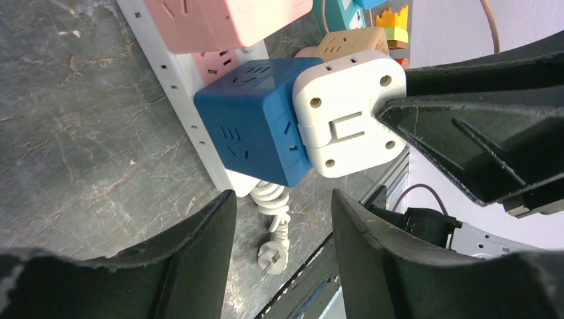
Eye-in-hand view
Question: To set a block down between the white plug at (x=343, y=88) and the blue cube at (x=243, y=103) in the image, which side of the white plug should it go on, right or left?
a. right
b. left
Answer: b

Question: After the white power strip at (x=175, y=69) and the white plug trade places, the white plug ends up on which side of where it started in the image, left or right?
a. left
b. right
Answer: a

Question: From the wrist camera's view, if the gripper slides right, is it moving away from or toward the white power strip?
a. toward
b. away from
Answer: b

